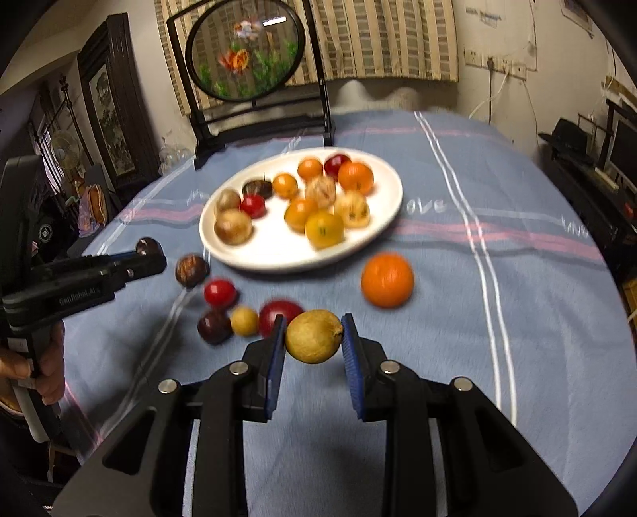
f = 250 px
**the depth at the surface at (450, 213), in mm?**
The surface at (450, 213) sits about 252 mm away.

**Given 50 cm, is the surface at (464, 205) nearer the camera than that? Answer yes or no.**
Yes

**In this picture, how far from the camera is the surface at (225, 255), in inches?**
9.0 in, roughly.

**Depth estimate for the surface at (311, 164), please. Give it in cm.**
Its depth is about 33.0 cm.

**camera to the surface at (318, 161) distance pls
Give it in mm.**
Looks like 333 mm.

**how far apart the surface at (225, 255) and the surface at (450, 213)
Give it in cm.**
It comes to 25.1 cm.

